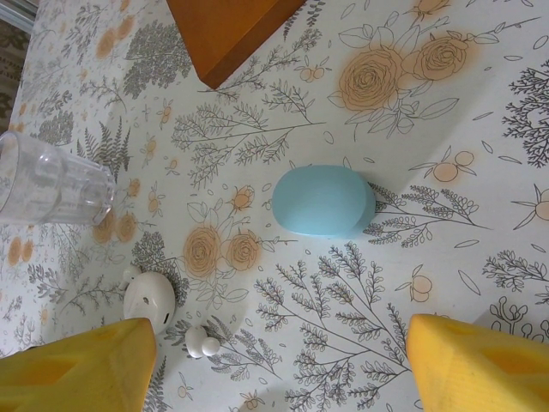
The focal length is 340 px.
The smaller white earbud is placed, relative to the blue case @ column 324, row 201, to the left in this shot.
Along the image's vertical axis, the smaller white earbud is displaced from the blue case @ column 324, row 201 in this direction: down.
